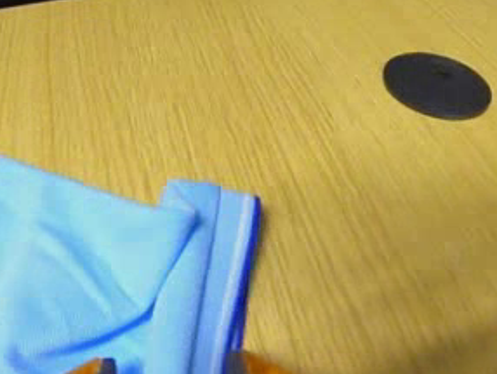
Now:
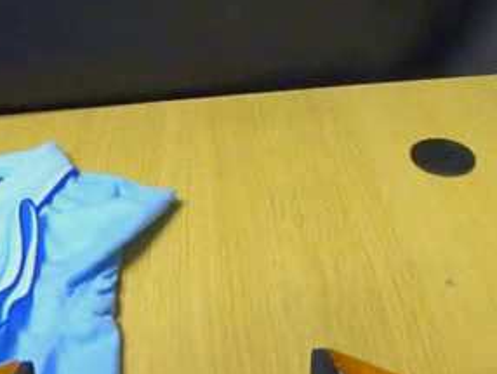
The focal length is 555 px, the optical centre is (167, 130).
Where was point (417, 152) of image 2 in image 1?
[394, 75]
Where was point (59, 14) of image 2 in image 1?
out of view
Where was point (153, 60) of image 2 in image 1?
out of view
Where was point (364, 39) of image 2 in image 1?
out of view
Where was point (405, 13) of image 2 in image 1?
out of view
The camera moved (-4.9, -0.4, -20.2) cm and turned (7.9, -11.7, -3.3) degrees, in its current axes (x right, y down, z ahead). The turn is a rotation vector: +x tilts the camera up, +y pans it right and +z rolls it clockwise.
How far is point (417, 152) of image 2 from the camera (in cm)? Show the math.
Match in image 1: (394, 75)
Lens distortion: too large to triangulate
Estimated depth ≈ 42.3 cm
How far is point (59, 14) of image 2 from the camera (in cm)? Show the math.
Match in image 1: out of view, so can't triangulate
Estimated depth ≈ 50.2 cm
